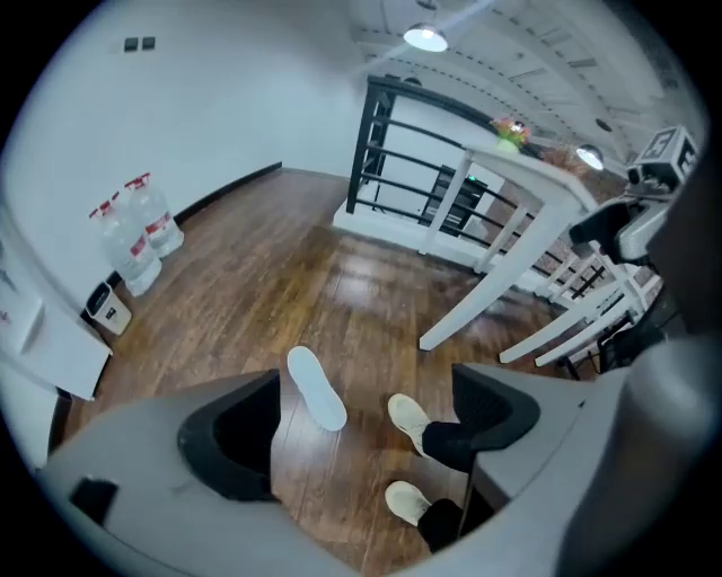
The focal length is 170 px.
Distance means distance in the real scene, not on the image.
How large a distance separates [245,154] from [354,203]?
4.910 feet

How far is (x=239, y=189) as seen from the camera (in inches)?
55.44

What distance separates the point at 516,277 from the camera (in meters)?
0.378

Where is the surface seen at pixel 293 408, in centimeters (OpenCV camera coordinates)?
(-26.1, 44.8, 53.1)

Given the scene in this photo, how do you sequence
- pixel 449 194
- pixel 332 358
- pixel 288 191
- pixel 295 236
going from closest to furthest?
pixel 332 358 → pixel 449 194 → pixel 295 236 → pixel 288 191

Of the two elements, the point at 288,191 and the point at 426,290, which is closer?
the point at 426,290

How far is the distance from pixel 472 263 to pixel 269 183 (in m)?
2.262

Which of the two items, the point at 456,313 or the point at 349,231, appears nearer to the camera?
the point at 456,313

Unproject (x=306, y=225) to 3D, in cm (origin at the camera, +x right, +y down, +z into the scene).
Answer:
(-43.4, -47.5, 120.2)

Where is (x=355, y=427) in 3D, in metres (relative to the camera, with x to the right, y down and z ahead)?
(-0.030, 0.518, 0.529)

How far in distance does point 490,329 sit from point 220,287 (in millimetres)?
1606

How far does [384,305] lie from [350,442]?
2.118ft

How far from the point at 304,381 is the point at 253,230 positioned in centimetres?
107.0

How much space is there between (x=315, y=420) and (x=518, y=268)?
816 millimetres

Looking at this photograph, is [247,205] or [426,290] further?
[247,205]

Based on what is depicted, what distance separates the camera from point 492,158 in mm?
490

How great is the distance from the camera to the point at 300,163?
80.47 inches

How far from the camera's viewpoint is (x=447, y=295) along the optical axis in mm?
1064

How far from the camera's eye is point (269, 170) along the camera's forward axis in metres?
1.823

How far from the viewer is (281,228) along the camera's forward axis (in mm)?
1134

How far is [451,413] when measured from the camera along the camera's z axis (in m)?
0.598

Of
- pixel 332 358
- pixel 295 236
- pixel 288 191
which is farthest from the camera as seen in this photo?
pixel 288 191

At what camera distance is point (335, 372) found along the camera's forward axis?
2.126 ft
